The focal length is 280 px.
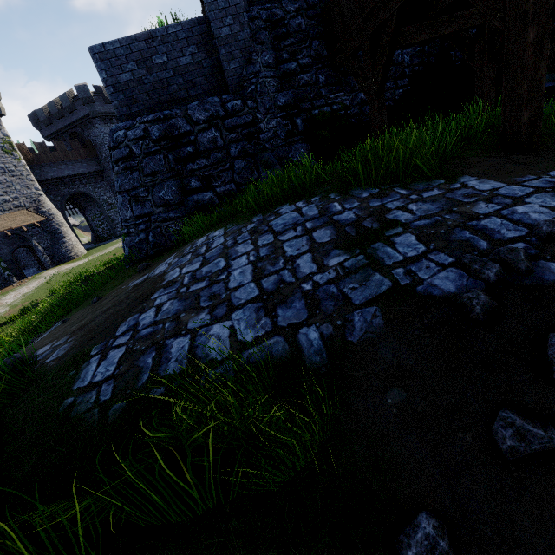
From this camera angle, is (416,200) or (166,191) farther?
(166,191)

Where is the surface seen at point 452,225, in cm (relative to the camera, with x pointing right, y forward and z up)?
(154, 245, 46)

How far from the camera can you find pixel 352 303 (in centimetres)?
211

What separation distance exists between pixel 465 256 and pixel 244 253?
2161 mm

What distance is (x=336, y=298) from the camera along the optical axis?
86.7 inches

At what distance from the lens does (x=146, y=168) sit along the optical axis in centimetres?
749

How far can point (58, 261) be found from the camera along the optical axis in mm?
28438

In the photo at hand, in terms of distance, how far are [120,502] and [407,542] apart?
4.78 ft

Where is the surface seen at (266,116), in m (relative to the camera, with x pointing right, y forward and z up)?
(-0.31, 8.03, 4.66)

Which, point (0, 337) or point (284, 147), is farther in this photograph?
point (0, 337)

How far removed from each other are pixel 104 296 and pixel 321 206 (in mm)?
4756

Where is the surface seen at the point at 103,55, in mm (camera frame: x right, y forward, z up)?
(-4709, 7516, 6024)

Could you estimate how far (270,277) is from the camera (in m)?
2.72

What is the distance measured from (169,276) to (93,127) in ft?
137

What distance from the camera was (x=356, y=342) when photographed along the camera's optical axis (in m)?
1.87

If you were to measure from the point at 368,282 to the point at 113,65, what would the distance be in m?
9.54

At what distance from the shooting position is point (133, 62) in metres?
7.67

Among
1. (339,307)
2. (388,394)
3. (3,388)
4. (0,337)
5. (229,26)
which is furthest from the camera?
(0,337)

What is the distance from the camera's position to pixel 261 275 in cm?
279

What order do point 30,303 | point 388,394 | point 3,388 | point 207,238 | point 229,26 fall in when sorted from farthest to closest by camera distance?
1. point 30,303
2. point 229,26
3. point 207,238
4. point 3,388
5. point 388,394

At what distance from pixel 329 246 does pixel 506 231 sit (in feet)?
4.66

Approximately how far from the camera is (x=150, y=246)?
7766 mm
